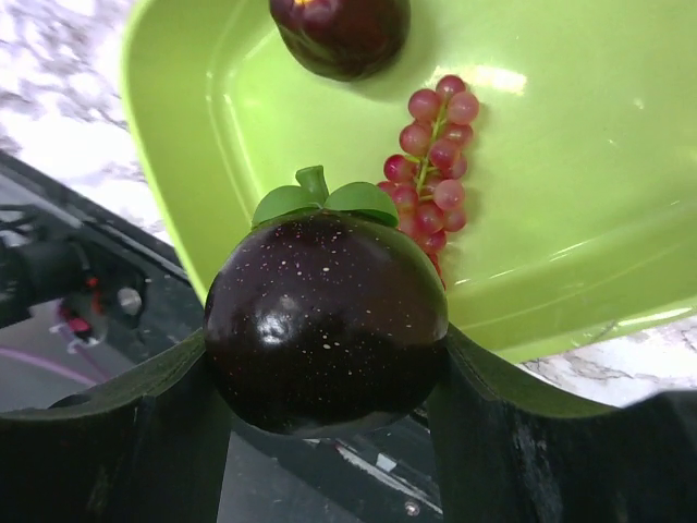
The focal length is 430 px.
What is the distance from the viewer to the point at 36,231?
0.480 metres

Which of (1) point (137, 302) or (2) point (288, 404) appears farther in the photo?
(1) point (137, 302)

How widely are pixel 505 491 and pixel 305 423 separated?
47 millimetres

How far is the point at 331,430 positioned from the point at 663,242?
215mm

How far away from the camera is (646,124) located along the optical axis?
22.9 centimetres

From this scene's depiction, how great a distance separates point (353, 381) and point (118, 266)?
424 mm

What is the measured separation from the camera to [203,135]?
33.0 cm

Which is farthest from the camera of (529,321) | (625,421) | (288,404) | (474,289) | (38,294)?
(38,294)

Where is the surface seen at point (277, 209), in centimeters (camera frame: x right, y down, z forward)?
(-2.2, -1.6, 12.4)

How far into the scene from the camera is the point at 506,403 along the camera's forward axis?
70mm

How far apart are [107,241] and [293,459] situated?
0.295 meters

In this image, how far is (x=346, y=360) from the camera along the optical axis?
0.096 m

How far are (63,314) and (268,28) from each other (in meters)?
0.416

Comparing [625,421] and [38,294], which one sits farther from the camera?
[38,294]

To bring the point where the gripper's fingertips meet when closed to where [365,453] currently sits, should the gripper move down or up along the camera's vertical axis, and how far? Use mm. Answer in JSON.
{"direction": "down", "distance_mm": 143}

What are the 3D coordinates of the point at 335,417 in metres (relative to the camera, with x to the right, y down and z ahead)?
(-0.004, 0.036, 0.099)

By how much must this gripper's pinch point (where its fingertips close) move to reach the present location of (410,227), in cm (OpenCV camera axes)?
(4.1, -4.2, 11.0)

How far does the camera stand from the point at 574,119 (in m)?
0.243

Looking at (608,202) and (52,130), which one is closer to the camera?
(608,202)

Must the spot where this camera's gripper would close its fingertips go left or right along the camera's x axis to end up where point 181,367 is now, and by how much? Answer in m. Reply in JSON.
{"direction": "left", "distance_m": 0.031}

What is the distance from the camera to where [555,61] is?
0.787 feet

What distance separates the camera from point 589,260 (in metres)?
0.247

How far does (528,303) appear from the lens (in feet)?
0.806

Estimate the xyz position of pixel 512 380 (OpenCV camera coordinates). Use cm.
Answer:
(3.2, 2.3, 8.5)

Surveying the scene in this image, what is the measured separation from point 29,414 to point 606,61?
28.3 centimetres

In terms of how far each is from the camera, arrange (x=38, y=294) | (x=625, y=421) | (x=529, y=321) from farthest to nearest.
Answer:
1. (x=38, y=294)
2. (x=529, y=321)
3. (x=625, y=421)

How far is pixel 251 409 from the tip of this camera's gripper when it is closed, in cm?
5.3
